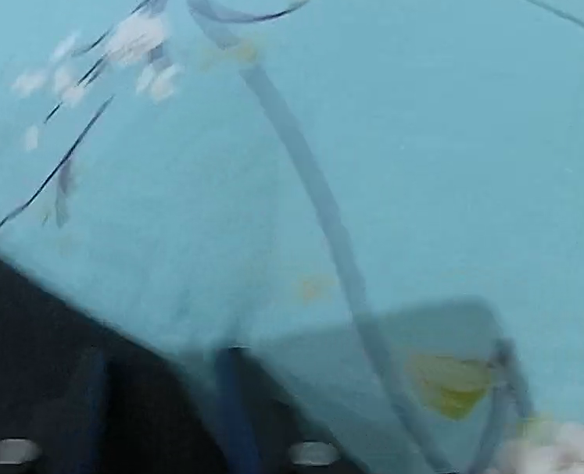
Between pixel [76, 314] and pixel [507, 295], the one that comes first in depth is pixel [507, 295].
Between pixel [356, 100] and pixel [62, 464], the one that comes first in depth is pixel [62, 464].
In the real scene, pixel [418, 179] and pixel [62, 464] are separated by 9.4 centimeters, point to point.
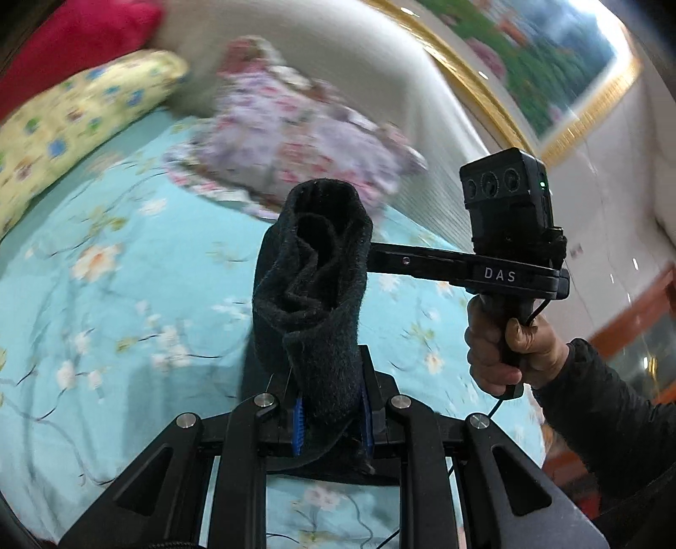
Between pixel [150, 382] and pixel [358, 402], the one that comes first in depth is pixel [358, 402].
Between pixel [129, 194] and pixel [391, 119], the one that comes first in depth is pixel [129, 194].
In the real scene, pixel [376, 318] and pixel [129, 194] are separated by 47.3 centimeters, point to point.
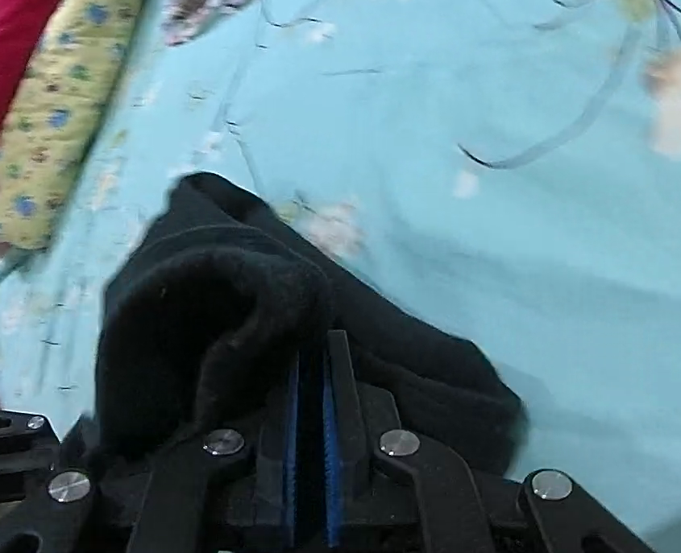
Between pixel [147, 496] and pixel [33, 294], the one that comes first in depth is pixel [147, 496].
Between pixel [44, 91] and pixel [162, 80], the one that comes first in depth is pixel [162, 80].
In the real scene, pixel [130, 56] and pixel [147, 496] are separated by 71.5 centimeters, point to point.
